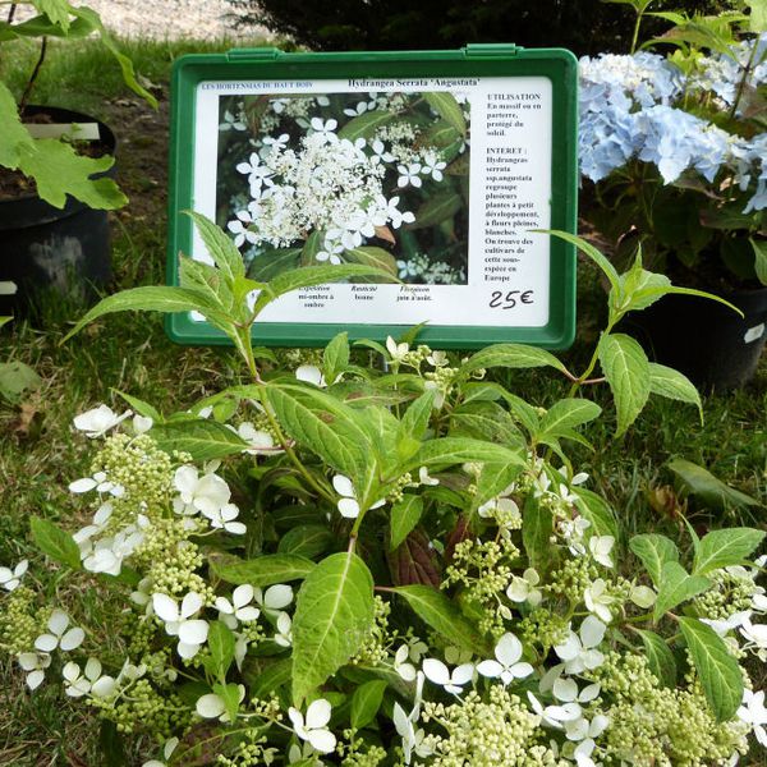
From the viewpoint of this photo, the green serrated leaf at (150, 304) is 97.3 cm away.
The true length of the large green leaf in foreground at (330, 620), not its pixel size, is 9.2 cm.
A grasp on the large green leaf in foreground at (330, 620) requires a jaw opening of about 4.4 cm.
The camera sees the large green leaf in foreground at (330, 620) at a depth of 91.0 cm.
